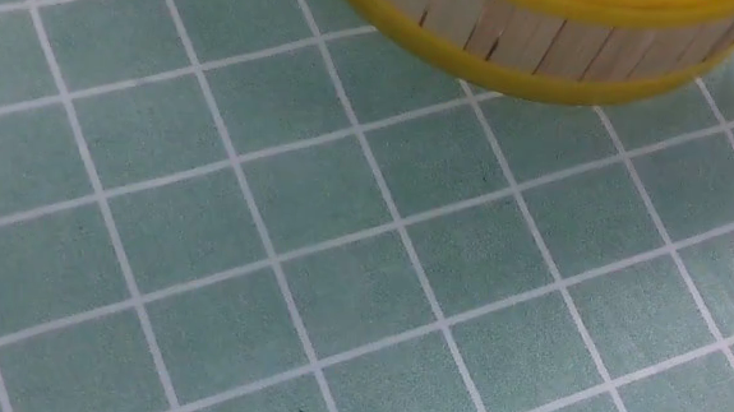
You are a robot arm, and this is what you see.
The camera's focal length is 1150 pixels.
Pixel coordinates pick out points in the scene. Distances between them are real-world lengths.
Between the spot at pixel (622, 339) and the spot at pixel (304, 32), the distance is 15.8 centimetres.
The distance between the lens and the spot at pixel (252, 54) is 41.3 centimetres.
From the viewpoint of this photo, the spot at pixel (668, 200) is 43.0 centimetres away.
Straight-line distance, the spot at pixel (726, 350) to the spot at pixel (252, 54): 19.9 centimetres.
As far as I can tell, the spot at pixel (272, 36) is 41.8 centimetres from the camera.
The camera depth at the spot at pixel (622, 339) is 40.1 centimetres.
The spot at pixel (726, 350) is at a depth of 40.9 centimetres.
The spot at pixel (304, 32) lies at roughly 42.2 centimetres from the camera.
